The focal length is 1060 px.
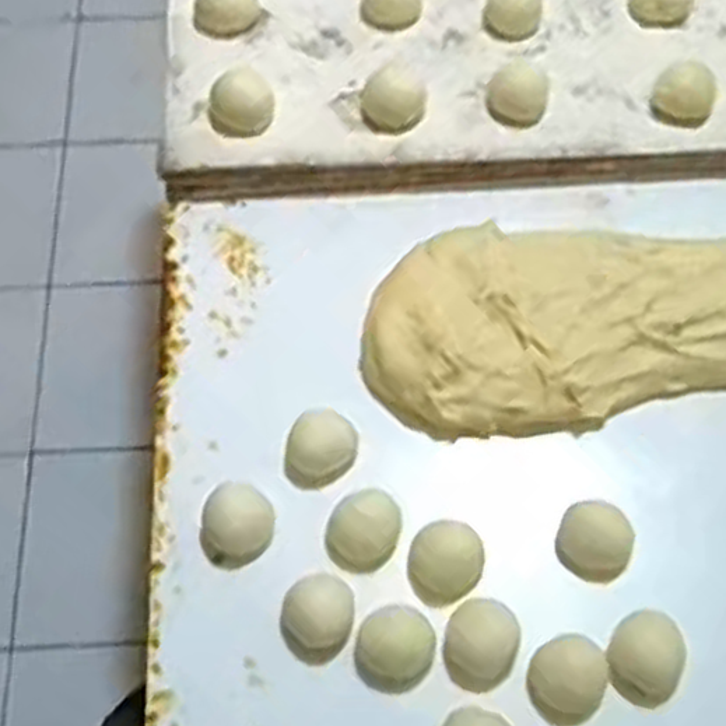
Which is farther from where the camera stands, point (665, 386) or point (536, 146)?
point (536, 146)

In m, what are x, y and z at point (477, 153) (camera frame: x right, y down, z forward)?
(0.092, -0.167, 0.856)

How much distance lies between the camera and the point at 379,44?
2.977 feet

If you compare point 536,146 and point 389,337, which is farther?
point 536,146

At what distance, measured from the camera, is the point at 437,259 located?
0.788 metres

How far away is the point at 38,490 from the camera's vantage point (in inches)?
63.19

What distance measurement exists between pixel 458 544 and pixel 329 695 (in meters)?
0.130

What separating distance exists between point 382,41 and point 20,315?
3.499ft

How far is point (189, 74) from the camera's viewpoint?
35.52 inches

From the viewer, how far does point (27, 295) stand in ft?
5.913

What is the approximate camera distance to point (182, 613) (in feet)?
2.306

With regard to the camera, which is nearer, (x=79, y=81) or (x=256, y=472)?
(x=256, y=472)

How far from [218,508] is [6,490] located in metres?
1.007

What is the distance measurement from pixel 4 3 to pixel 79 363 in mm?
907

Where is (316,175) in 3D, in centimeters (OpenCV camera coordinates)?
(-3.7, -14.9, 85.7)

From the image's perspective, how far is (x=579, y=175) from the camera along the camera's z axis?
871mm

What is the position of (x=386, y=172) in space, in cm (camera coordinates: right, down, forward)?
(1.9, -15.0, 85.1)

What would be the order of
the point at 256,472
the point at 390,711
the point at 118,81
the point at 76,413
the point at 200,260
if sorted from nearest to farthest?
the point at 390,711
the point at 256,472
the point at 200,260
the point at 76,413
the point at 118,81

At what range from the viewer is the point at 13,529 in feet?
5.213

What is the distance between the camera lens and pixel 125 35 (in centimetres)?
206.1

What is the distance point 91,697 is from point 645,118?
1069 millimetres

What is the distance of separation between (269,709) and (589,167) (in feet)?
1.609

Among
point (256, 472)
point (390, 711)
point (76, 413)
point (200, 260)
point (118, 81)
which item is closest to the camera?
point (390, 711)
